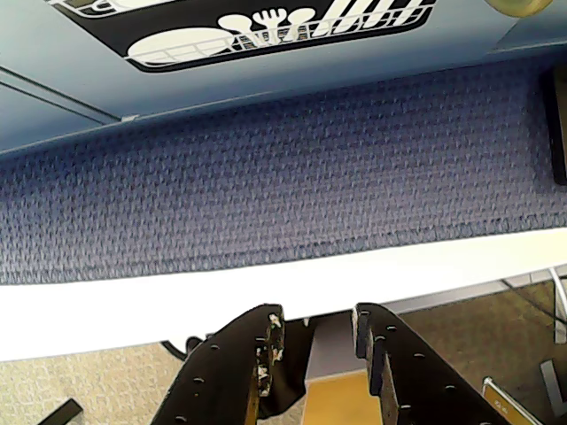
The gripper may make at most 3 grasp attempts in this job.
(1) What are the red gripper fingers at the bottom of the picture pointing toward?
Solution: The gripper fingers are black, not red, and they point toward the white table edge.
(2) Depth of the blue mat @ (x=266, y=176) from the viewer?
Solution: 33.0 cm
(3) How much distance separates the camera from the surface at (x=265, y=129)?
Solution: 32.7 cm
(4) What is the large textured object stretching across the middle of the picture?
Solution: A blue woven mat
(5) Is the separation between the surface at (x=174, y=116) and the camera under 60 cm?
Solution: Yes
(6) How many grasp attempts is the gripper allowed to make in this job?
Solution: The gripper is allowed at most 3 grasp attempts.
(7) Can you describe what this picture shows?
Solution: A black gripper is held at the edge of a white table with a woven mat on it, below a blue surface decorated with pictures of kitchen utensils.
